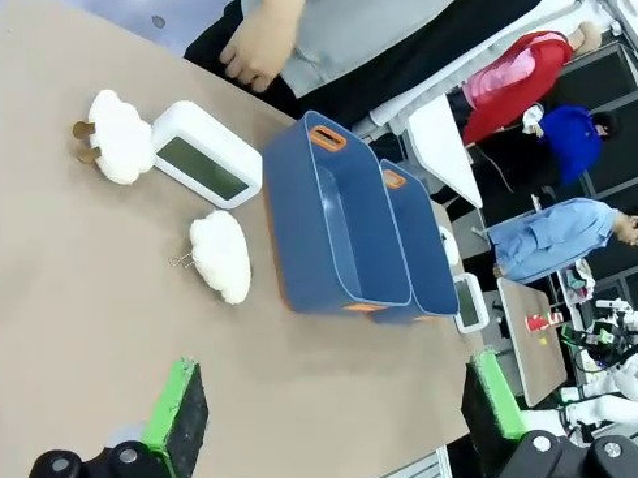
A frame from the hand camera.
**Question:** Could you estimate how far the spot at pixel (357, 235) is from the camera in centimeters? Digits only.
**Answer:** 77.9

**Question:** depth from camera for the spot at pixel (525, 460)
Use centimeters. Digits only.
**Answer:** 8.8

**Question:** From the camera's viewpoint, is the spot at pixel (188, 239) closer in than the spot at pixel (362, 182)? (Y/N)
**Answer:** Y.

